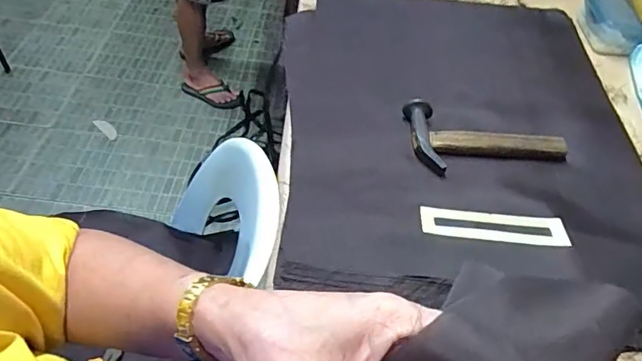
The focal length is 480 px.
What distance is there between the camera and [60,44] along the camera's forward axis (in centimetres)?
211.9

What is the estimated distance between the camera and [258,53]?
214.0cm

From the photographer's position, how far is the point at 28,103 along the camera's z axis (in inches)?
73.38

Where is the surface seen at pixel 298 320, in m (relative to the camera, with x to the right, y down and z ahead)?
(-0.010, 0.065, 0.223)

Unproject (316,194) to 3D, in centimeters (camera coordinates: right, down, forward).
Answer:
(-0.5, 1.6, 56.0)

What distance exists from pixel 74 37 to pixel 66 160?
73.6 cm

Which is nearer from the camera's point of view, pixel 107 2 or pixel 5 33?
pixel 5 33

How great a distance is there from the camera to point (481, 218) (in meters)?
0.551

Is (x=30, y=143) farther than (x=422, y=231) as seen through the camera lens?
Yes

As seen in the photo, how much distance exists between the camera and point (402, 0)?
2.996 ft

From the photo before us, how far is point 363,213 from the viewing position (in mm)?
553

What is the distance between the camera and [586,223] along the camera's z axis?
0.566m

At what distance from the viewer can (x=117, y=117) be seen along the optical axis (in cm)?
182.8

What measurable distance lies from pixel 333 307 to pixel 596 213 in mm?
483

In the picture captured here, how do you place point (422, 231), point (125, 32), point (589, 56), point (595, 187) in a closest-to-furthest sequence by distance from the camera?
point (422, 231), point (595, 187), point (589, 56), point (125, 32)

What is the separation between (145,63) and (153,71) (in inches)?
3.18

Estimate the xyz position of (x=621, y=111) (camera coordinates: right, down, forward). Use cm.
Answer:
(45.7, -10.5, 73.2)

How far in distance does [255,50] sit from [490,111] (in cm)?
164.3

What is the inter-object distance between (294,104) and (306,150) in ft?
0.599

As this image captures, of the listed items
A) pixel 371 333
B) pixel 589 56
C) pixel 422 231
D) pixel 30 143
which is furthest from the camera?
pixel 30 143

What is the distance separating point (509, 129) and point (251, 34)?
5.920 feet

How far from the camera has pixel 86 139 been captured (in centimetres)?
174.3

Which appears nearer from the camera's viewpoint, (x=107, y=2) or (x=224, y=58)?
(x=224, y=58)
